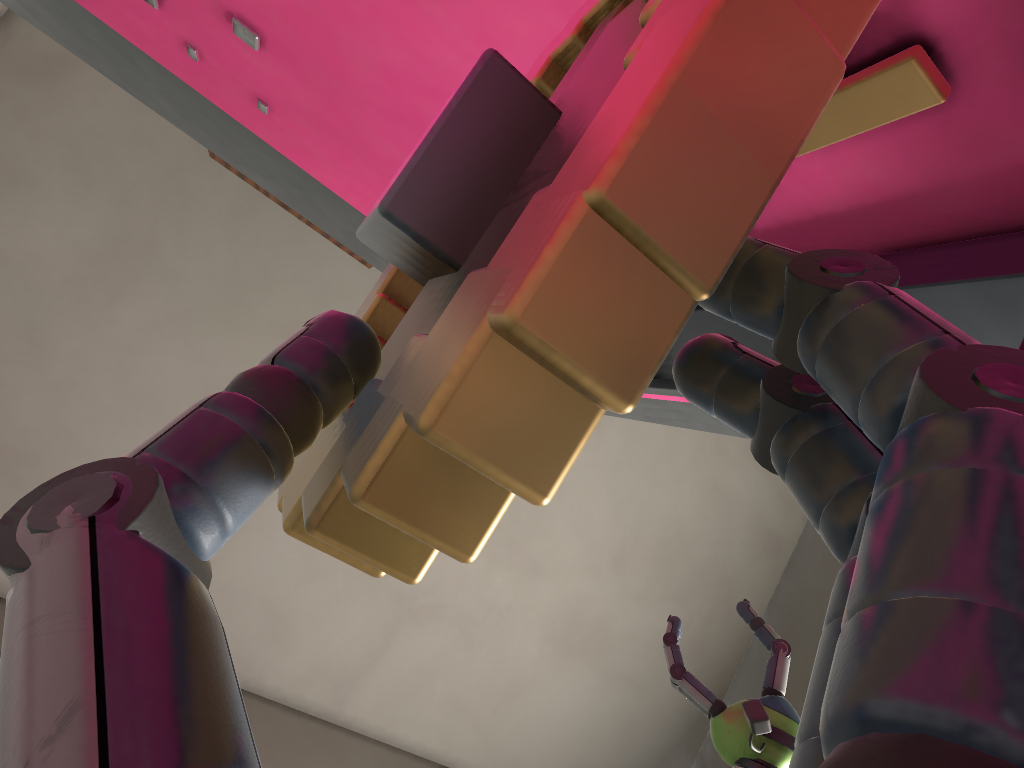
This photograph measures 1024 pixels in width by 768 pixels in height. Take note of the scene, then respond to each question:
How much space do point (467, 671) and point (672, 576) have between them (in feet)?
2.691

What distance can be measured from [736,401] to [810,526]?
273.3 centimetres

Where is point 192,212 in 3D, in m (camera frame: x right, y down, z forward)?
(-0.826, -0.443, 1.542)

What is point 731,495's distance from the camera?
7.534 feet

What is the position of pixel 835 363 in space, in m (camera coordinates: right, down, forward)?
(0.046, -0.003, 0.084)

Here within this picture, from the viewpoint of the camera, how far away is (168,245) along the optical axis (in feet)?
5.000

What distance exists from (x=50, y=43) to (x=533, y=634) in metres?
2.090

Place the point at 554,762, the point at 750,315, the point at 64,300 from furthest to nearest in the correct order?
the point at 554,762, the point at 64,300, the point at 750,315

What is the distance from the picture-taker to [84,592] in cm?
6.6

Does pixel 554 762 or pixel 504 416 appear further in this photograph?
pixel 554 762

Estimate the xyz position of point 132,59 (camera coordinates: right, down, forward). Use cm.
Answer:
(-48.3, -41.3, 75.9)

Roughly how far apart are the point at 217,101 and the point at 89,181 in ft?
3.321

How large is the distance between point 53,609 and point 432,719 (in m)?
2.071

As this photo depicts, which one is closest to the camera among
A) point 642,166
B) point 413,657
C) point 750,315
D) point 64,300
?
point 642,166

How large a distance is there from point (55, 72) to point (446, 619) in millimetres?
1775

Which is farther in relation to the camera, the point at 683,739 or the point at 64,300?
the point at 683,739

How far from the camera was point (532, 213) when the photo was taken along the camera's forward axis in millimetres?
86

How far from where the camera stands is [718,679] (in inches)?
90.88

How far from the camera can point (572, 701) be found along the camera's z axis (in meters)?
2.053

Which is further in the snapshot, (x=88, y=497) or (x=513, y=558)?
(x=513, y=558)

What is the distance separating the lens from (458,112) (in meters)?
0.125

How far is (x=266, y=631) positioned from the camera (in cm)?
165.4

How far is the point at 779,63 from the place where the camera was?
0.076 m
